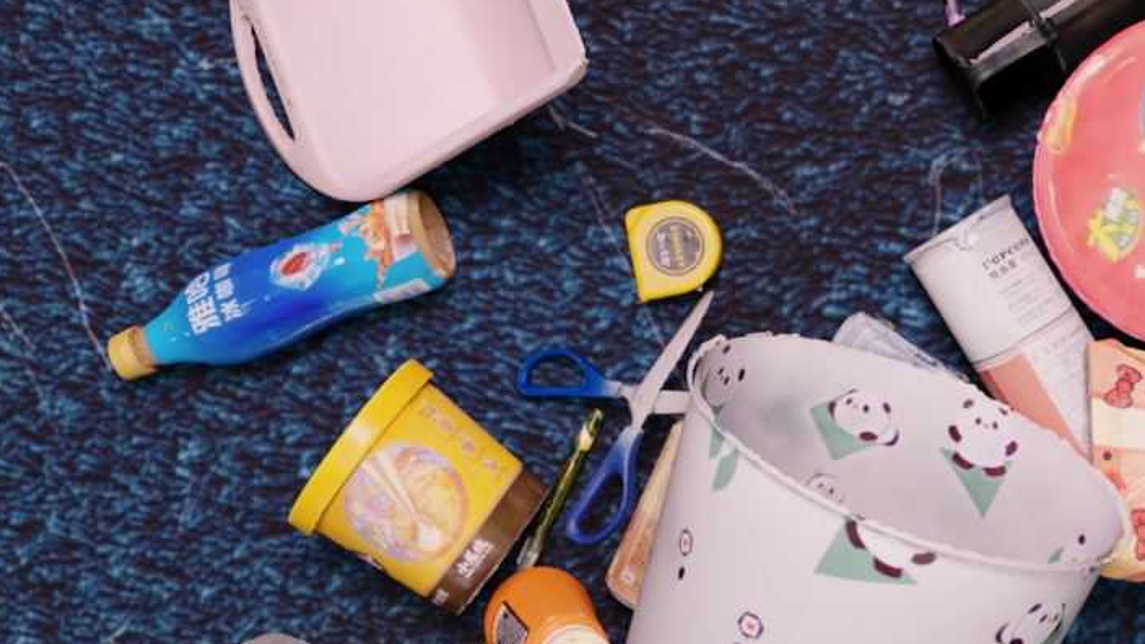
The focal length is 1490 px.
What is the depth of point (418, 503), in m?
0.826
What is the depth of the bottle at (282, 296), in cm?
92.0
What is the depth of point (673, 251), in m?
0.892
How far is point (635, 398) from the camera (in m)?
0.875
